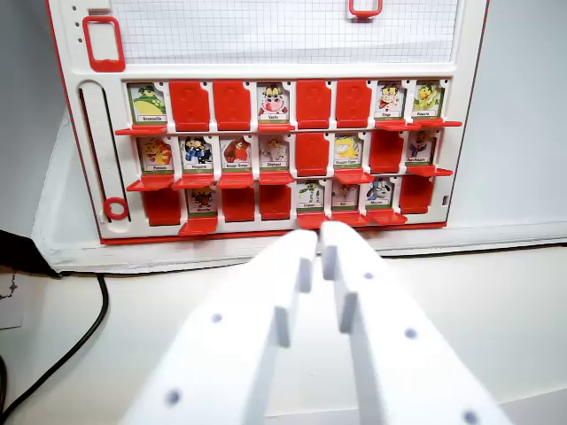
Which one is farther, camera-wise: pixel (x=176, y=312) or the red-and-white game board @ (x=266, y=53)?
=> Pixel (x=176, y=312)
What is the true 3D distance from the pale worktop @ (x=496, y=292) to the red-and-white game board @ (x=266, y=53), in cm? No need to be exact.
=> About 29 cm
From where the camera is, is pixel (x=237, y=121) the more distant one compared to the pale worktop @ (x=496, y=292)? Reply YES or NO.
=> NO
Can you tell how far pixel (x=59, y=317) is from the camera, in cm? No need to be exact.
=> About 25 cm
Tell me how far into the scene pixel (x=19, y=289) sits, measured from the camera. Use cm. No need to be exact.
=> About 26 cm
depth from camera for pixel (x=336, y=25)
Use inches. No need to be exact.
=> About 9 in
